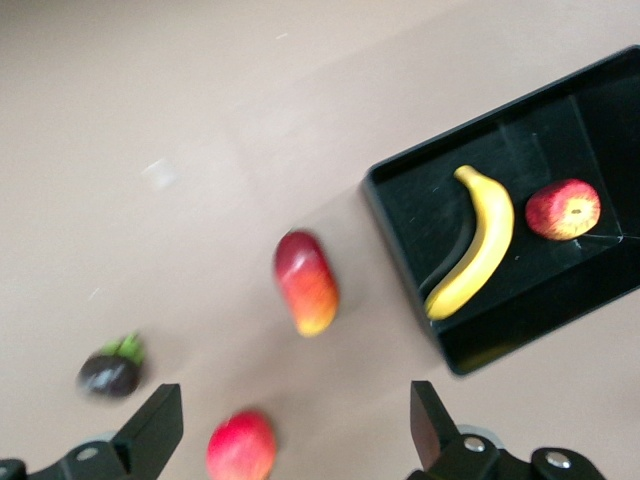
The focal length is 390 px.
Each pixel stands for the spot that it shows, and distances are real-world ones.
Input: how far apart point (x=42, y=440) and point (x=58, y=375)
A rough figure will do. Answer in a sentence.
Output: Going straight from point (x=42, y=440) to point (x=58, y=375) covers 83 millimeters.
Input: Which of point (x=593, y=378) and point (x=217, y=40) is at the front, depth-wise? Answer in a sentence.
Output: Comparing point (x=593, y=378) and point (x=217, y=40), the smaller distance from the camera belongs to point (x=217, y=40).
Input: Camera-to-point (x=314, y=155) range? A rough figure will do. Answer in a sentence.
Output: Point (x=314, y=155) sits 466 millimeters from the camera.
